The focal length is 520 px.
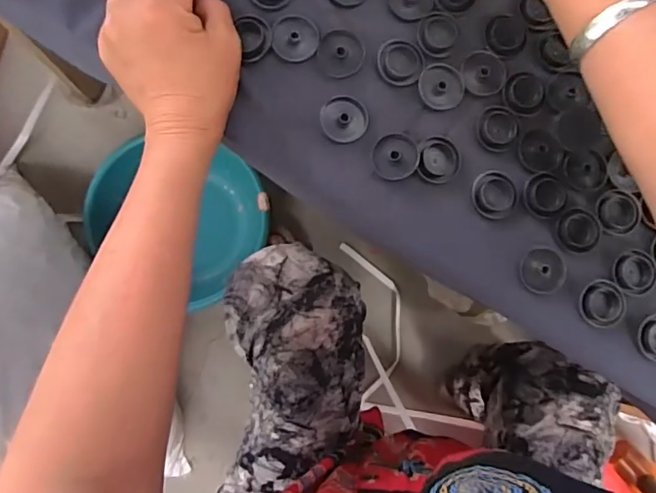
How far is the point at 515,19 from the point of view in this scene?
0.39 metres

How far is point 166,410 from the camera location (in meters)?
0.29

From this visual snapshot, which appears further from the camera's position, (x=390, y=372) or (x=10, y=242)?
(x=390, y=372)

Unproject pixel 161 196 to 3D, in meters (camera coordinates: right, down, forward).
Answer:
(-0.100, -0.030, 0.310)

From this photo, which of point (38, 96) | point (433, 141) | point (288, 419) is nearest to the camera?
point (433, 141)

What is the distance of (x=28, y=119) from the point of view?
80.0 cm

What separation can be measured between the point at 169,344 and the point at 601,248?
12.26 inches

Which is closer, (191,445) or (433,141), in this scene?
(433,141)

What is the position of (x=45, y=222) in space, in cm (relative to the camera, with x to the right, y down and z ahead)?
(-37.2, -3.1, 68.0)

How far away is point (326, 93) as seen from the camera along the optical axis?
0.37 meters

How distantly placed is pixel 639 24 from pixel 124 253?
31.7 centimetres

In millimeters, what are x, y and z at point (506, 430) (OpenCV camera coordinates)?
(172, 177, 497)

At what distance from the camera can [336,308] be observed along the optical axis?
412 millimetres

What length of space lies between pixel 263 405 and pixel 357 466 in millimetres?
96

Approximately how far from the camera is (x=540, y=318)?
14.94 inches

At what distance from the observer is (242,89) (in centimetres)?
36.0

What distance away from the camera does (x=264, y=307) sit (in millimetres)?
426

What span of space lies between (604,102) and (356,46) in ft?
0.55

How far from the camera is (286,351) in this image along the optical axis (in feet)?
1.35

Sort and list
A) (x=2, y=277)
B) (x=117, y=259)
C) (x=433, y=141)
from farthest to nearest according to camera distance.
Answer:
(x=2, y=277), (x=433, y=141), (x=117, y=259)

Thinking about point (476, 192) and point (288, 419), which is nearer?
point (476, 192)

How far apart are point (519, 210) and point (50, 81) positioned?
29.13 inches

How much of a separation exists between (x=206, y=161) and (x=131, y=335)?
11.9cm
